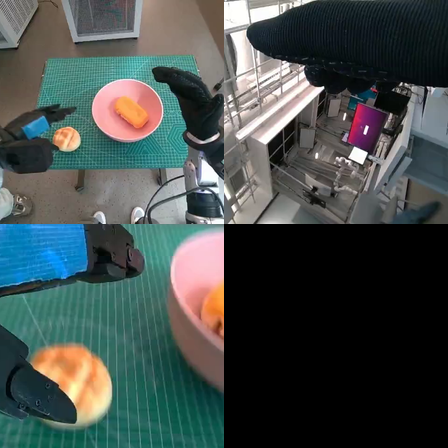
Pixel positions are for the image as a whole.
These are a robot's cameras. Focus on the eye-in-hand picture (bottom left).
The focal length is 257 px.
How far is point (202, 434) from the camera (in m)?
0.228
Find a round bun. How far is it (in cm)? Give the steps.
Location: (76, 383)
Edge pixels: (65, 344), (81, 427)
Span in the image = √((81 − 65)² + (427 − 344)²) = 85 px
Real span ≈ 7.0 cm
Depth = focal length × real span ÷ span in the image = 257 × 7.0 ÷ 85 = 21.2 cm
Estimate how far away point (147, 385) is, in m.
0.258
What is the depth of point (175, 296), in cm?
20.9
